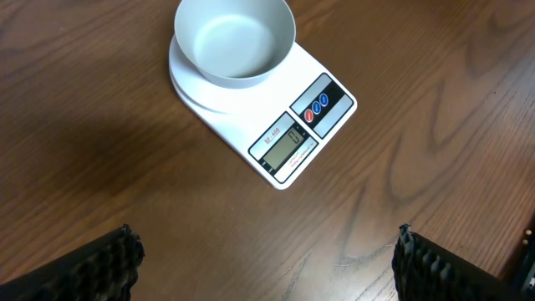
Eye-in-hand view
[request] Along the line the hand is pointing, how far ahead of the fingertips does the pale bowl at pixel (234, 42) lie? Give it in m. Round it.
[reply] In the gripper's forward direction, the gap from the tips to the pale bowl at pixel (234, 42) measures 0.27 m.
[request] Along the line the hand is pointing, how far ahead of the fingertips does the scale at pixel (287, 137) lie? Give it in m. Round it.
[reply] In the gripper's forward direction, the gap from the tips to the scale at pixel (287, 137) measures 0.22 m.
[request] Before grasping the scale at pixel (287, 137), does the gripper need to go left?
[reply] No.
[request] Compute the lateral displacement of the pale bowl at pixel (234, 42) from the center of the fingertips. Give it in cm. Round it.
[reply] Lining my fingers up with the pale bowl at pixel (234, 42) takes a sideways move of 4 cm to the left.
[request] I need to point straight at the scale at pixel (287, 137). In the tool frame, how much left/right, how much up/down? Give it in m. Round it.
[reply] To line the gripper up with the scale at pixel (287, 137) in its own frame, it should move 0.02 m to the right and 0.05 m down.
